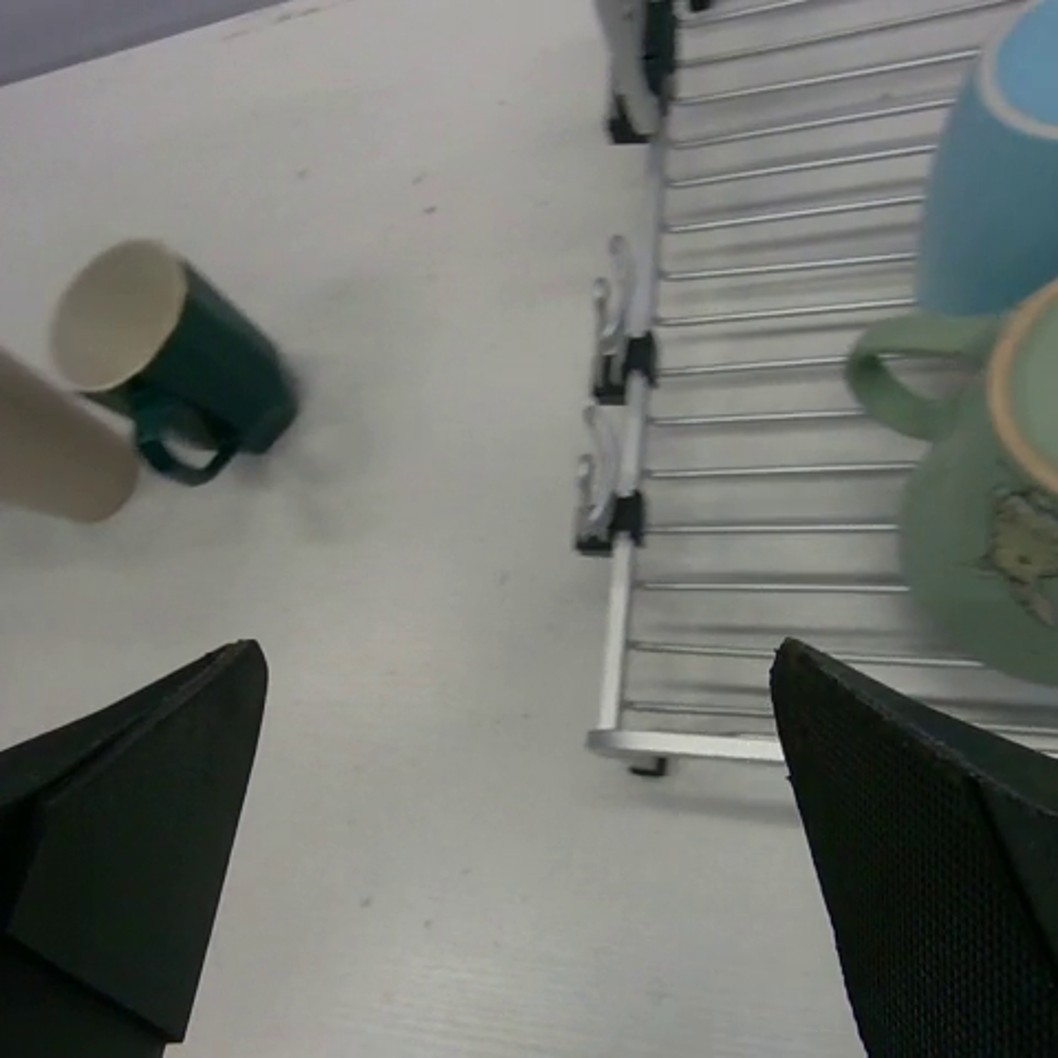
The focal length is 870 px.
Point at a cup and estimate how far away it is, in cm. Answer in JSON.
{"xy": [166, 347], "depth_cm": 39.0}
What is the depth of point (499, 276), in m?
0.470
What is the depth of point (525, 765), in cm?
38.3
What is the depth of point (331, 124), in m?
0.558
